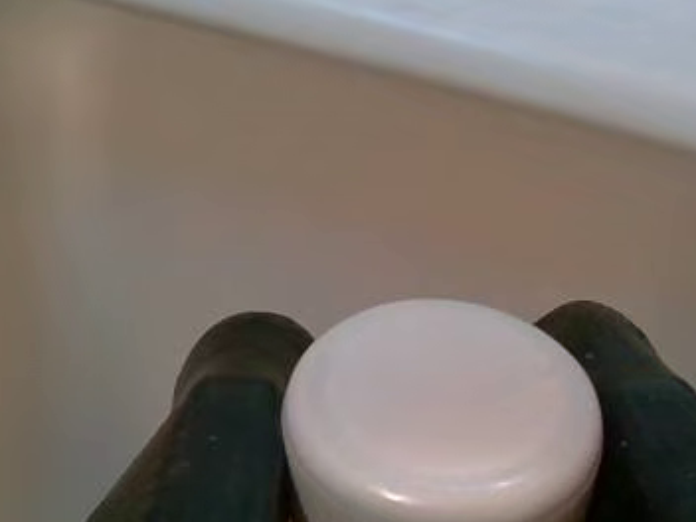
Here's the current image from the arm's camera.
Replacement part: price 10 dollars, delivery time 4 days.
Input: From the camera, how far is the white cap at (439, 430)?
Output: 2.6 inches
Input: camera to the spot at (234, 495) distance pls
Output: 2.4 inches
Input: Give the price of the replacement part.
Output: 10 dollars
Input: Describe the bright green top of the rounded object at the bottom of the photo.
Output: It isn't green; it's smooth and whitish.
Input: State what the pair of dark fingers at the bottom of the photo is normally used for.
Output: They are normally used for gripping and holding objects.
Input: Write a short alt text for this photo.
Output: A smooth, pale, rounded object sits between two dark gripper fingers in front of a blurry beige background.
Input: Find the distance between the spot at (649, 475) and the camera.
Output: 2.5 inches
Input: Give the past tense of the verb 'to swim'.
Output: Swam
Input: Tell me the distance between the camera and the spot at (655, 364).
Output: 3.0 inches
